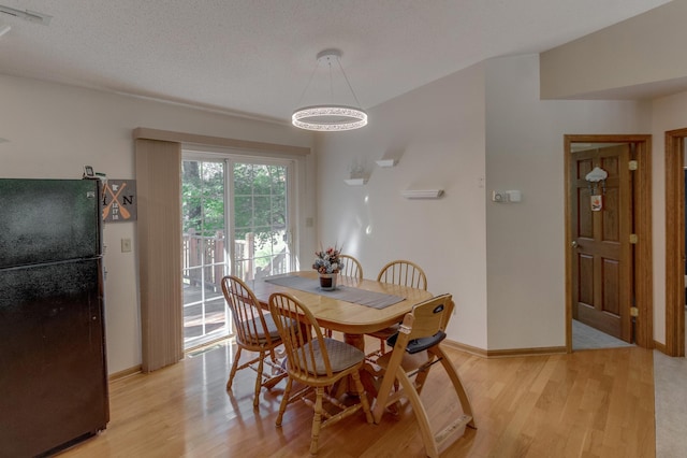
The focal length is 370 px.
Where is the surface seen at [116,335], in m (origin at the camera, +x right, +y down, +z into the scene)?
(-1.87, 0.88, 3.04)

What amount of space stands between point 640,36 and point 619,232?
5.81 ft

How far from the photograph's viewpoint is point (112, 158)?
9.80 feet

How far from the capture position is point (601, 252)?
385 centimetres

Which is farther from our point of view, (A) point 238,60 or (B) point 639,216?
(B) point 639,216

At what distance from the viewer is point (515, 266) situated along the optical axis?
3359mm

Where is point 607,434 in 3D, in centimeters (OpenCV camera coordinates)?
(160, 125, 224)

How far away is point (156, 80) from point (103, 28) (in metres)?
0.75

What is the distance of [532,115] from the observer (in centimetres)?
331

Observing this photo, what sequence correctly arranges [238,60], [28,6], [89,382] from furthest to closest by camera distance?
[238,60], [89,382], [28,6]

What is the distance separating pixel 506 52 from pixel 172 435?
3.79m

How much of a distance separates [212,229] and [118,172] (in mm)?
1026

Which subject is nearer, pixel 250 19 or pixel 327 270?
pixel 250 19

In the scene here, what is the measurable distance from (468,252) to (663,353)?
6.49 ft

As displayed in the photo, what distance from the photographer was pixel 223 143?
144 inches

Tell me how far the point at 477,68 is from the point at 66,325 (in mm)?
3635

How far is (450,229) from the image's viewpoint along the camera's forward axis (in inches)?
141

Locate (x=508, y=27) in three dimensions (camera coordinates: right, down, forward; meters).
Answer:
(1.19, -1.45, 2.67)

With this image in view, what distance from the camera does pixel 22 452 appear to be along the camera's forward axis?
2029mm

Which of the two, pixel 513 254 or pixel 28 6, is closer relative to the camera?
pixel 28 6

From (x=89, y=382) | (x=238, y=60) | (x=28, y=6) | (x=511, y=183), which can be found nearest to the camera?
(x=28, y=6)

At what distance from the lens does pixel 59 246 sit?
212cm

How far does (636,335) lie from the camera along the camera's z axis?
11.8ft
